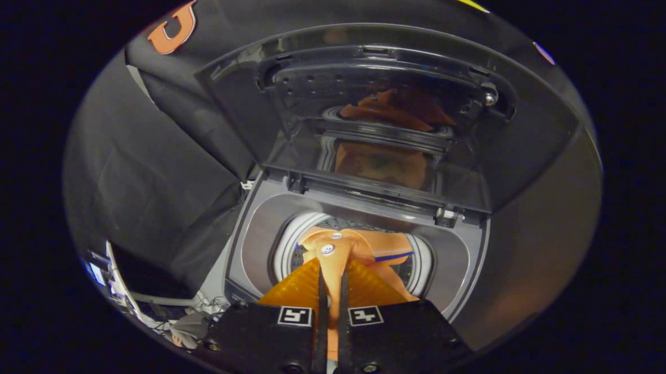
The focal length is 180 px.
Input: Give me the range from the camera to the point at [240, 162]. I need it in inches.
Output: 34.0
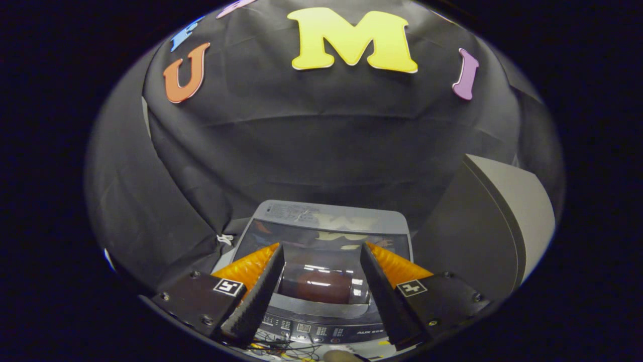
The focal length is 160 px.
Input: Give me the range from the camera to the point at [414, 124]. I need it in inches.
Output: 18.0
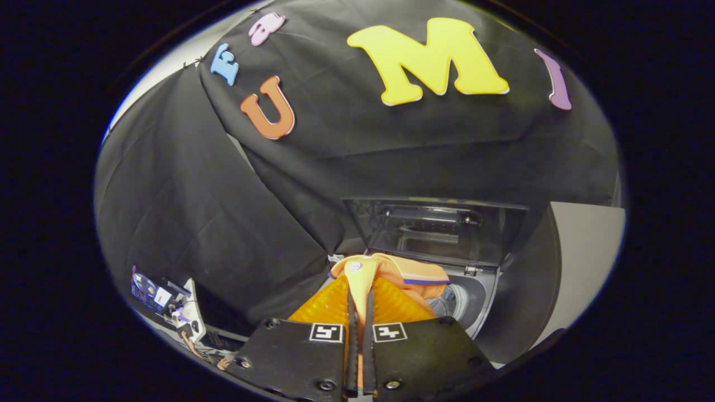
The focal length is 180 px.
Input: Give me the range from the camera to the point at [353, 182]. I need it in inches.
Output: 29.7
